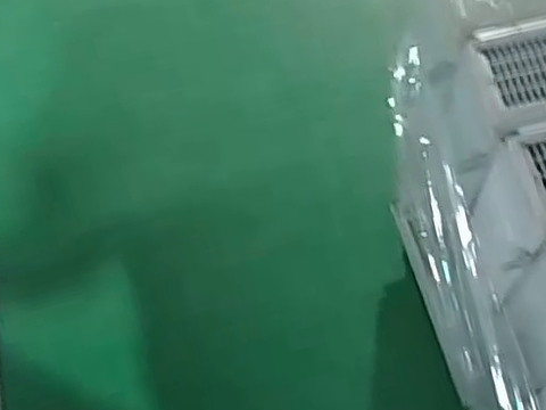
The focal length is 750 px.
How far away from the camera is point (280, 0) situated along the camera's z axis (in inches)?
68.26

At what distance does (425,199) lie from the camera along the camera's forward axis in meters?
0.880

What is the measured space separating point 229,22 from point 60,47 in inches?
14.78

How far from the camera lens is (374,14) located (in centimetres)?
162.8

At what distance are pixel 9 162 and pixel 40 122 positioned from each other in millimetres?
109

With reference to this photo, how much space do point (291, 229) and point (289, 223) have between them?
0.014 meters

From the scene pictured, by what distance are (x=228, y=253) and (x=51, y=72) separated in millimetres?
555

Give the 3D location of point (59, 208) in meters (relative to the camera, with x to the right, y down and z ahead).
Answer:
(-0.452, 0.013, 1.716)

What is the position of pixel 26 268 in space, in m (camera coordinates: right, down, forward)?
(-0.511, 0.139, 1.677)

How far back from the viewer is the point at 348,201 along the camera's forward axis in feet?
5.476

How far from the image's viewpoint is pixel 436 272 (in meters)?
0.871

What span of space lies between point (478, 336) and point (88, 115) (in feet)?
3.935

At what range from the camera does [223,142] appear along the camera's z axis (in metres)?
1.762

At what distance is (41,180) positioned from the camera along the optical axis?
1.732 meters

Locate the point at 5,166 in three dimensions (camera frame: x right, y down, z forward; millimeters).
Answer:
(-567, -77, 1729)

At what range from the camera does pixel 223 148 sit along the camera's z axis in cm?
176.2

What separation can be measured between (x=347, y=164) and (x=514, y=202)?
0.930 metres

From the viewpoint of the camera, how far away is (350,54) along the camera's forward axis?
5.469ft
